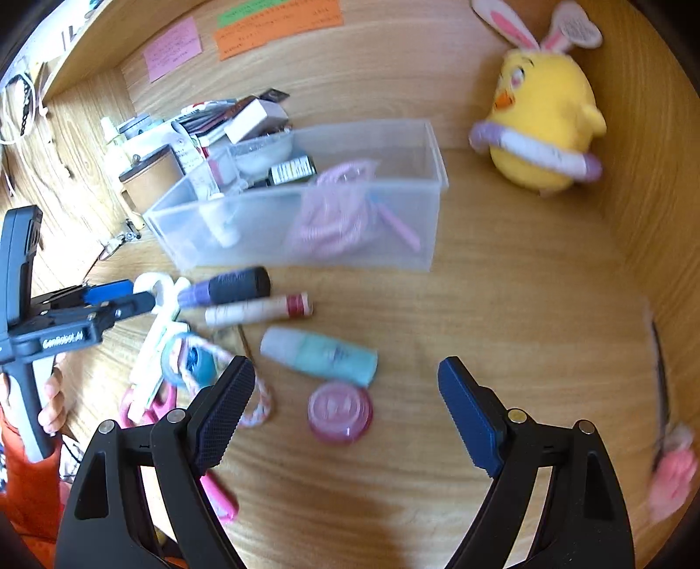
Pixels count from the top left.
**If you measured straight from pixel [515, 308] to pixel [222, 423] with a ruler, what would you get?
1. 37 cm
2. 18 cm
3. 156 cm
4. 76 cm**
2

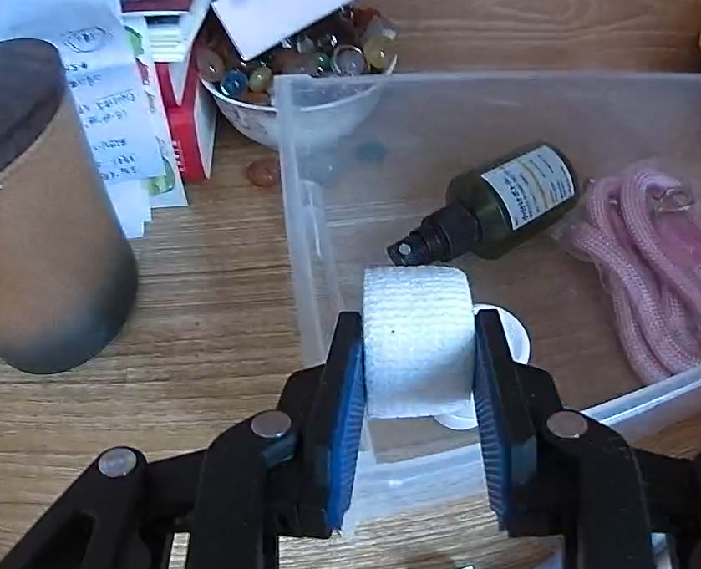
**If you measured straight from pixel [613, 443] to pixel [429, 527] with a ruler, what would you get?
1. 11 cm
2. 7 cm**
1

